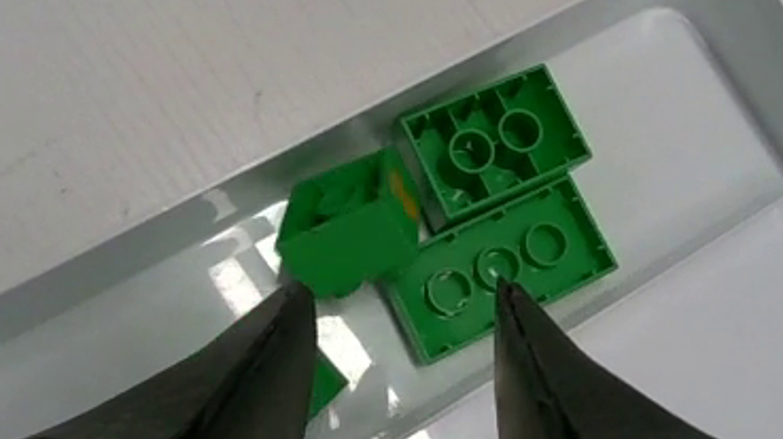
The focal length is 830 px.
To back away from the green lego located at (544, 240), should the gripper move toward the right or left side of the image?
left
If you sort the green brick located at (349, 223) and the green lego located at (544, 240) by x ascending, which is at index 0, the green lego located at (544, 240) or the green brick located at (349, 223)?
the green brick
